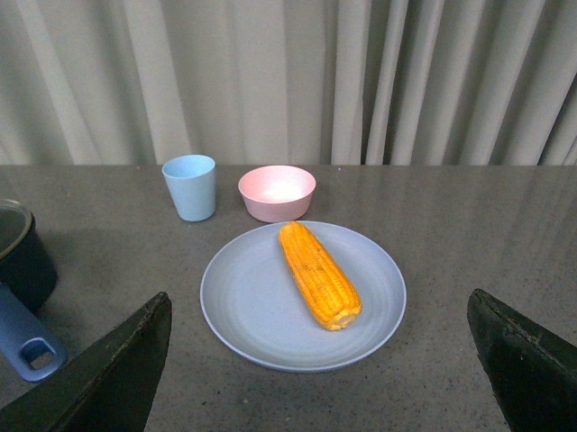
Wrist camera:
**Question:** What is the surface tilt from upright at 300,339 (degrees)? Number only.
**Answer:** 88

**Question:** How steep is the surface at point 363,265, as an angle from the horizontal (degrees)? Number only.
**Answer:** 22

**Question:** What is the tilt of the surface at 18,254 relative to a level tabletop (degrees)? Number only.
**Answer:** 85

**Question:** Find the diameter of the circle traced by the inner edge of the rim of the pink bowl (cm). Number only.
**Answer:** 11.2

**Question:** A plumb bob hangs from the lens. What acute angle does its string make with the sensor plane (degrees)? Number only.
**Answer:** 33

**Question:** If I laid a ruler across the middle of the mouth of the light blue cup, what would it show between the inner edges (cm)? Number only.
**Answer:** 7.0

